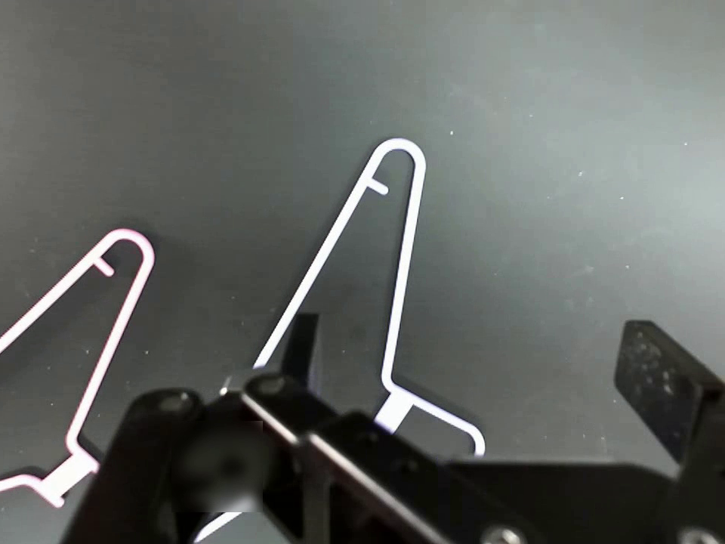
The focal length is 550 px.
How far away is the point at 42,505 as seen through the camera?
0.469 meters

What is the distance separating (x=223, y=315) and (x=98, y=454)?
0.164 m

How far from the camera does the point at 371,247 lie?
41.1 centimetres

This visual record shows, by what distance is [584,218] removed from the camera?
1.335ft

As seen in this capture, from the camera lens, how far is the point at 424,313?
42.6cm

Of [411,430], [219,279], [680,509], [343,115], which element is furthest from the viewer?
[411,430]

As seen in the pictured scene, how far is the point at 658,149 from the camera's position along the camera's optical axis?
39.3 centimetres

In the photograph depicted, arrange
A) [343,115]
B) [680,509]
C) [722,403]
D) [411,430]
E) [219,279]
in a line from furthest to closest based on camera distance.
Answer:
[411,430], [219,279], [343,115], [722,403], [680,509]

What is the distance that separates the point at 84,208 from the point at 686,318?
0.462m

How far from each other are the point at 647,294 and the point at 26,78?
0.472 metres

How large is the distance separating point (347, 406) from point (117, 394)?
7.19 inches

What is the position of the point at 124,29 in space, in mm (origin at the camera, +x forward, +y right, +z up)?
(367, -157, 160)

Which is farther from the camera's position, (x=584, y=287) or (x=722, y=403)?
(x=584, y=287)

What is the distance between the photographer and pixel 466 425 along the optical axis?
45.5 cm

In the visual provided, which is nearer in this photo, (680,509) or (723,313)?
(680,509)

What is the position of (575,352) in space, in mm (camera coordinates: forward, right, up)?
(438, 169, -64)

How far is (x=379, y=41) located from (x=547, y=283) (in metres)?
0.214

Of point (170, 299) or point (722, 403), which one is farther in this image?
point (170, 299)

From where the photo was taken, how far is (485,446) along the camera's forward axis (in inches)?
18.26

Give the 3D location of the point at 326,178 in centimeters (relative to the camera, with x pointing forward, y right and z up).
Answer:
(39.6, -2.6, 6.7)

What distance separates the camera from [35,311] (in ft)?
1.377

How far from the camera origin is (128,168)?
0.392 m

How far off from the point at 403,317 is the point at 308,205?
0.370 feet
